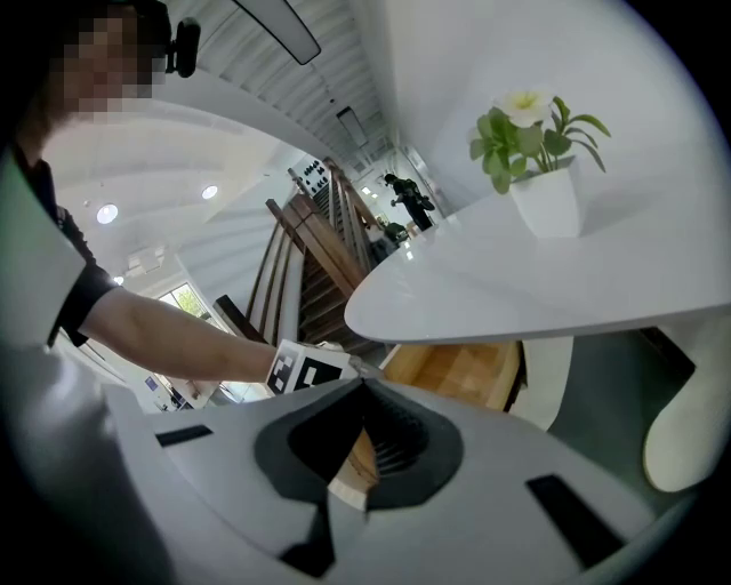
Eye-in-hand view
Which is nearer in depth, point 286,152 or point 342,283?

Point 342,283

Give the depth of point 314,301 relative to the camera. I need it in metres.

2.31 meters

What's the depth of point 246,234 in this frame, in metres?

2.33 meters

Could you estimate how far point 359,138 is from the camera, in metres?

2.33 meters

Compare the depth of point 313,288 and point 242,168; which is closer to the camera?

Point 313,288

